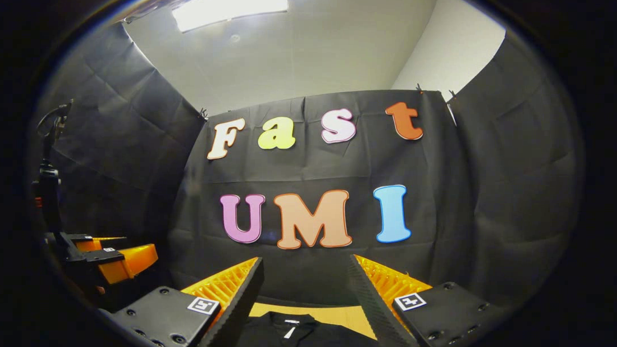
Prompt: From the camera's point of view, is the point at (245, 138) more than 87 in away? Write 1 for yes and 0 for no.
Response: 0

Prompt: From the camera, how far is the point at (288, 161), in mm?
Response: 993 mm

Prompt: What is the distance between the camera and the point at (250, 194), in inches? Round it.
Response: 38 in

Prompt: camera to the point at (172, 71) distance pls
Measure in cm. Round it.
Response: 166 cm

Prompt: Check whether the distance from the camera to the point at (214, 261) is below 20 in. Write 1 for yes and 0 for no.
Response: 0

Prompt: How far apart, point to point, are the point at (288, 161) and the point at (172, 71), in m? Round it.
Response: 2.40 m

